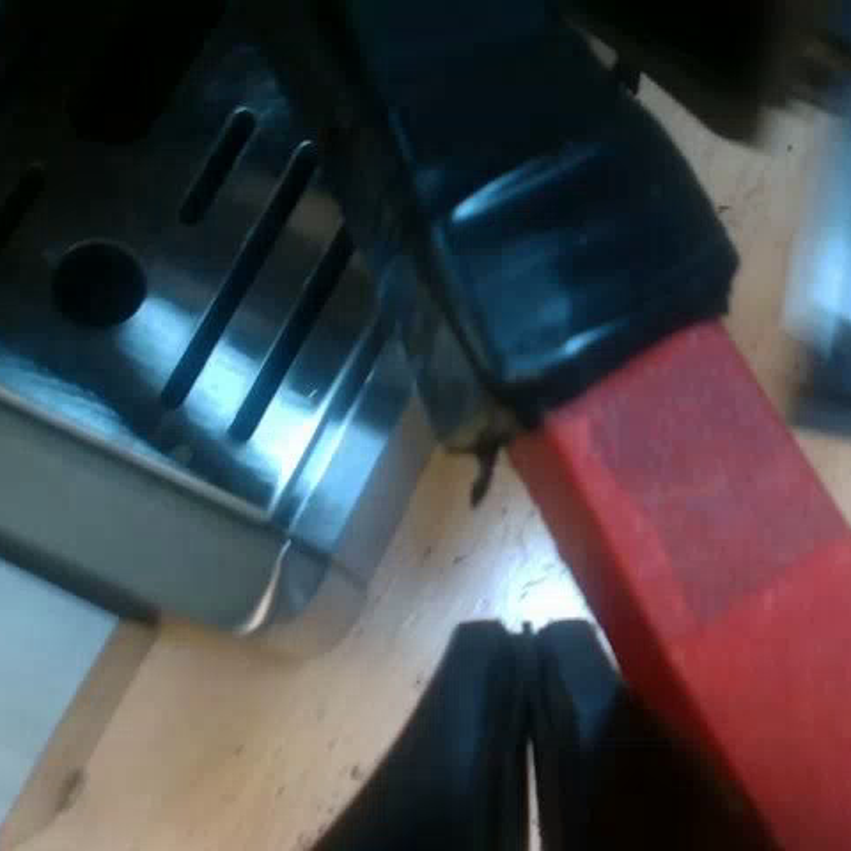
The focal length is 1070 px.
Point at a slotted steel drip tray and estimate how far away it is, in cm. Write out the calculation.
Pixel: (163, 408)
Endpoints: (6, 66), (233, 628)
Span in pixels = √((233 - 6)² + (628 - 66)²) = 606 px
Real span ≈ 12.8 cm
Distance from the camera = focal length · real span / span in pixels = 1070 · 12.8 / 606 = 22.6 cm
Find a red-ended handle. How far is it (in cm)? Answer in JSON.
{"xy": [750, 619], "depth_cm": 9.1}
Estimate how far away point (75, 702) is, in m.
0.216
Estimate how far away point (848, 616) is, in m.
0.092
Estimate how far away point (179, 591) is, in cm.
21.9
